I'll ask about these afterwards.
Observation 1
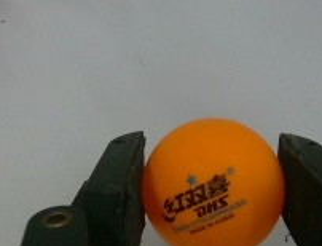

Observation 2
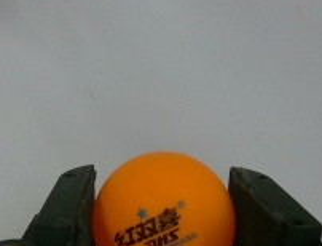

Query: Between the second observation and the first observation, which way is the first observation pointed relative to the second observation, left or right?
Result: Left.
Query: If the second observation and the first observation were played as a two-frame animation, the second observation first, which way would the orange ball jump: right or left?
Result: Right.
